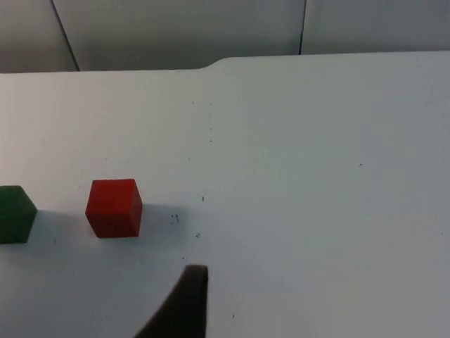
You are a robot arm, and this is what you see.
Which half of the photo should I crop off to keep the green cube at x=15, y=214, right or left? -> right
If the arm must grab whichever item is horizontally nearer the right edge of the image, which does it take, the green cube at x=15, y=214 or the red cube at x=114, y=207? -> the red cube
